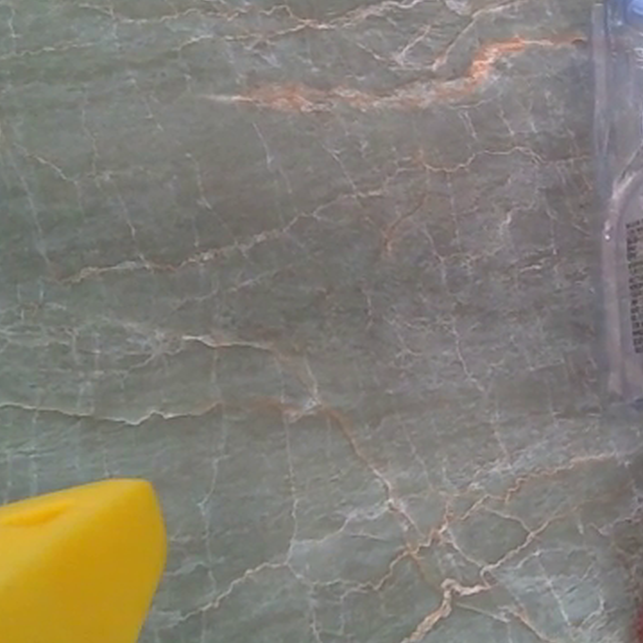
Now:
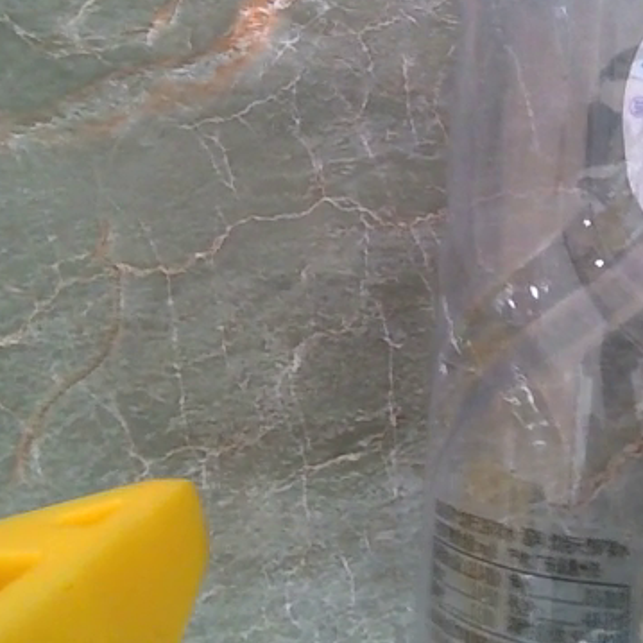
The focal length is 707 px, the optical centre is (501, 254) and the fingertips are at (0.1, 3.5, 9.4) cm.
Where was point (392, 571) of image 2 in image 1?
[560, 324]
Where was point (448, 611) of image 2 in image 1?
out of view
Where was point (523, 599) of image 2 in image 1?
out of view
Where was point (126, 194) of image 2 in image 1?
[426, 133]
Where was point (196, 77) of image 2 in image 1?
[455, 87]
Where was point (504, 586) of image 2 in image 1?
out of view
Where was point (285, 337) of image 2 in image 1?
[502, 207]
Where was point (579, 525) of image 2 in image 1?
out of view
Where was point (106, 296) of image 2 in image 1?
[419, 178]
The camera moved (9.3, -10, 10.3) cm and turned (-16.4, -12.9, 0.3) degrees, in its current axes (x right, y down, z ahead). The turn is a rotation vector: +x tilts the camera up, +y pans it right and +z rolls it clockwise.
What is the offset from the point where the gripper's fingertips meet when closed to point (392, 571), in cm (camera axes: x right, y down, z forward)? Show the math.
In image 1: (560, 324)
Lens distortion: small
Corrected for the turn = (560, 324) rotated by (16.4, 12.9, -0.3) degrees = (729, 117)
Disparity in y = 117 - 571 = -454 px
Pixels from centre = 117 - 254 = -137 px
Depth = (focal length × move down - pixels from centre × move ahead) / disparity = (707 × (-10) - (-137) × 10.3) / (-454) = (-7070 - (-1411.1)) / (-454) = -5658.9 / (-454) = 12.5 cm
Right of the camera = (x - centre x) × depth / focal length = (392 - 501) × 12.5 / 707 = -1.9 cm
Down from the camera = (y - centre y) × depth / focal length = (571 - 254) × 12.5 / 707 = 5.6 cm
From the fingertips = (right, down, depth) - fingertips = (-1.9, 5.6, 12.5) - (0.1, 3.5, 9.4) = (-2.0, 2.1, 3.1) cm
If I closed now, would that point be between the fingertips? no
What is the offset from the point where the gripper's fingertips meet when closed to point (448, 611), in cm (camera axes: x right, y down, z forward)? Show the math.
In image 1: out of view, so can't triangulate
Depth by eye ≈ 8.5 cm
Right of the camera = (x - centre x) × depth / focal length = (448 - 501) × 8.5 / 707 = -0.6 cm
Down from the camera = (y - centre y) × depth / focal length = (611 - 254) × 8.5 / 707 = 4.3 cm
From the fingertips = (right, down, depth) - fingertips = (-0.6, 4.3, 8.5) - (0.1, 3.5, 9.4) = (-0.7, 0.8, -0.9) cm
If I closed now, would that point be between the fingertips? yes
